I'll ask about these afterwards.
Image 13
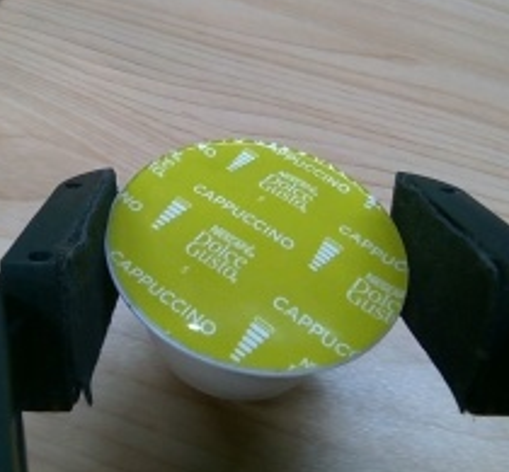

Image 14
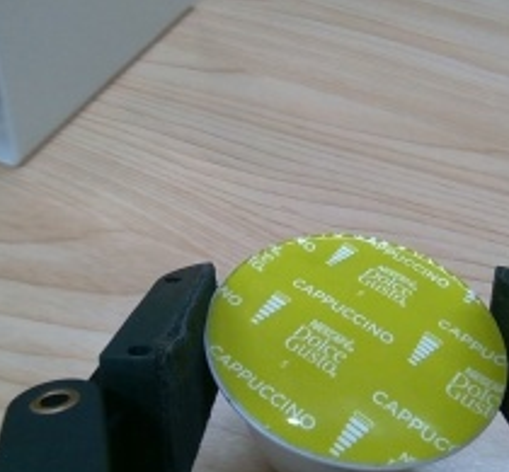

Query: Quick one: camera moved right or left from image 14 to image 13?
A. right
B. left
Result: A
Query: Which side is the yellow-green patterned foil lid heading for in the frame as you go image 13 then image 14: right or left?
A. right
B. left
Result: A
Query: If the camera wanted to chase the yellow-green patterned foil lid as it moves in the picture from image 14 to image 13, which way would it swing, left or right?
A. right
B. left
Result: B
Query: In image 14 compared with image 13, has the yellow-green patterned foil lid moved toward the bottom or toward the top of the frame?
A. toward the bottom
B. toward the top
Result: A
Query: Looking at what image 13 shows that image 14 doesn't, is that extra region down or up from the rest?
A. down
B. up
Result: A
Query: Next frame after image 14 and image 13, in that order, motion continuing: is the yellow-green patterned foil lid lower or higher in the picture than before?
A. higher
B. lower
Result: A
